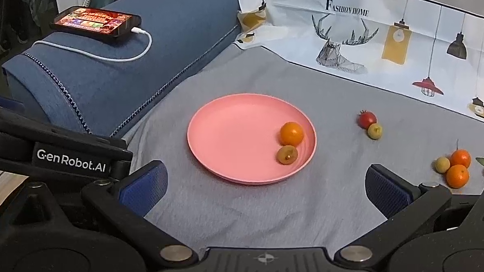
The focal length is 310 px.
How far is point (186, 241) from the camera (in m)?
0.335
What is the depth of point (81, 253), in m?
0.050
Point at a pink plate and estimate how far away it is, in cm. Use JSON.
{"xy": [228, 137], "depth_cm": 48.0}
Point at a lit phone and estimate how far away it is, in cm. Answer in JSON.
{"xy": [95, 22], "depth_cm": 42.7}
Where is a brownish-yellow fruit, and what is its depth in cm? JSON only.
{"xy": [287, 154], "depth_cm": 43.6}
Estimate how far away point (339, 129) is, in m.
0.526
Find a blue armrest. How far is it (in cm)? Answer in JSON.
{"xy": [123, 73], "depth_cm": 41.7}
